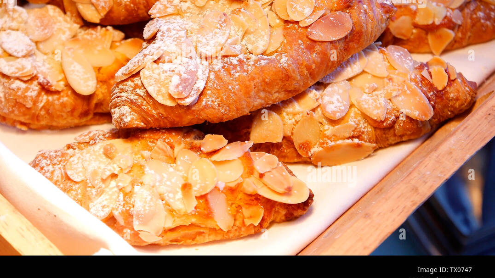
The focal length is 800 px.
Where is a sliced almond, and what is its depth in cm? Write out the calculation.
Location: (343, 152)
Endpoints: (311, 158), (376, 147)
Size in the image = √((376 - 311)² + (158 - 147)²) = 66 px
Physical size ≈ 2.9 cm
Depth = focal length · physical size / size in the image = 800 · 2.9 / 66 = 35.2 cm
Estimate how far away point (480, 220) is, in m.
0.455
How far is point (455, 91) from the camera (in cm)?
36.7
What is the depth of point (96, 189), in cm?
32.8
